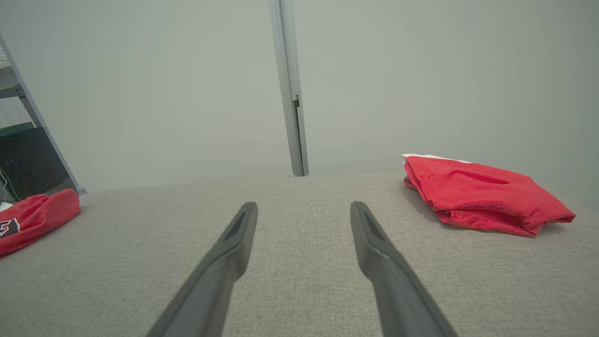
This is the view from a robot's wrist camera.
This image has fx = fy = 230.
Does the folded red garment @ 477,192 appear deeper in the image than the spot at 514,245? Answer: Yes
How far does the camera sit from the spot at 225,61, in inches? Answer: Roughly 26.7 inches.
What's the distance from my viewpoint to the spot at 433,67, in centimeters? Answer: I'd say 59.0 centimeters.
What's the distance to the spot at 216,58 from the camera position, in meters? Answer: Estimated at 0.678 meters.
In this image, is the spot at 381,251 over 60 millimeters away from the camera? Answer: Yes
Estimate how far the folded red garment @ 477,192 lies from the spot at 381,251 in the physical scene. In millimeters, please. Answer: That's roughly 275 millimeters.
